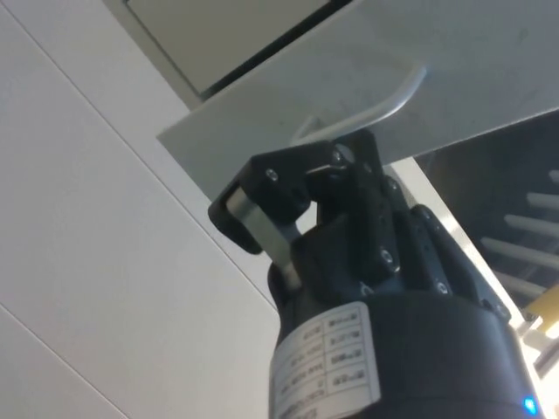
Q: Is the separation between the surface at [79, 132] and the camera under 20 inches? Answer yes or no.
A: No.
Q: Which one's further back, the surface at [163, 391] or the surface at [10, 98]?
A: The surface at [163, 391].
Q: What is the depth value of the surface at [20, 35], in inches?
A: Roughly 39.7 inches.
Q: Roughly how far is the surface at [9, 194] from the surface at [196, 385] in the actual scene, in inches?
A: Roughly 23.0 inches.
